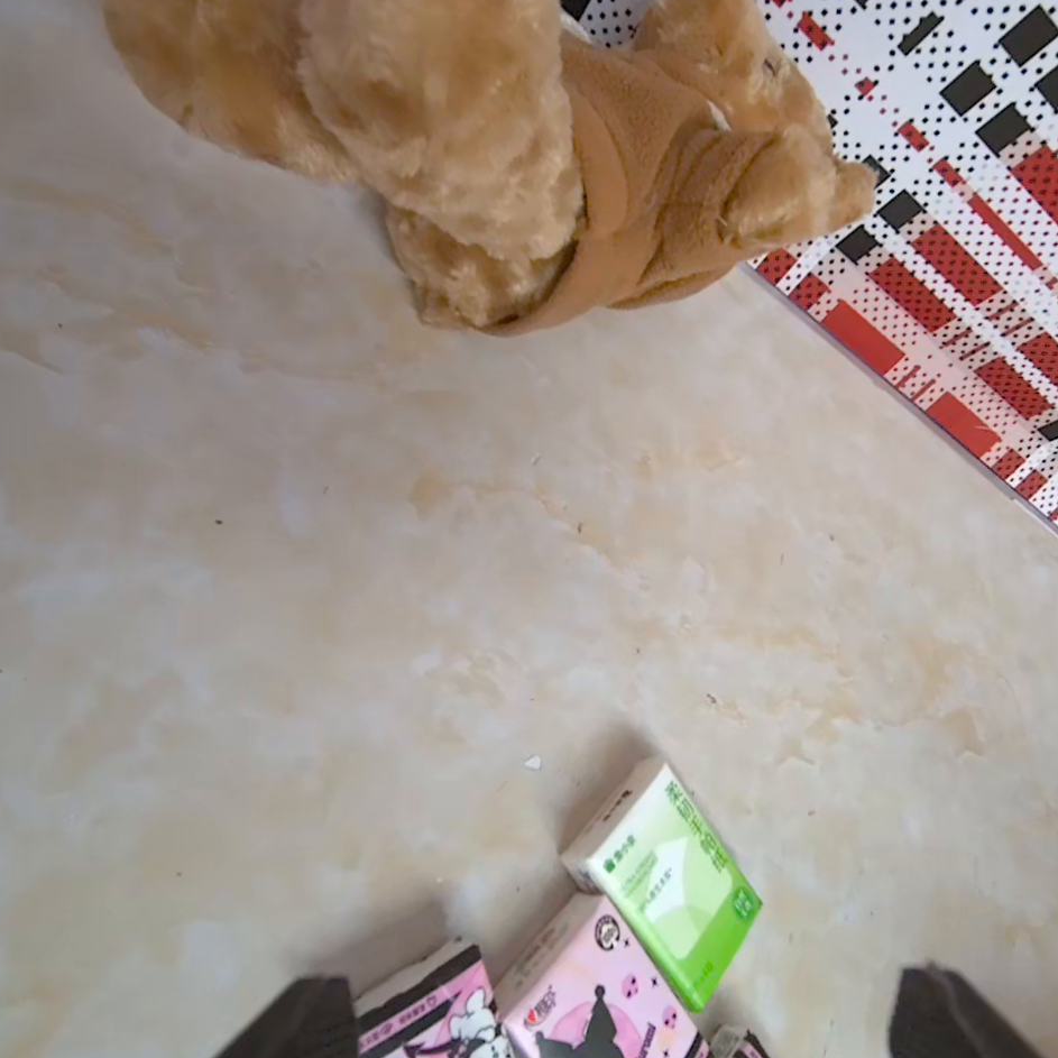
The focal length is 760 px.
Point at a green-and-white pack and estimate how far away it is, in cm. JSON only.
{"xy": [651, 856], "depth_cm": 29.2}
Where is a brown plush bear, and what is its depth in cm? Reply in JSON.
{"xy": [583, 178], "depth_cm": 26.6}
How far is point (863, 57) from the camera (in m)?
0.405
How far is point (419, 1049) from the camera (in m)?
0.229
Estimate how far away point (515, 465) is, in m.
0.339
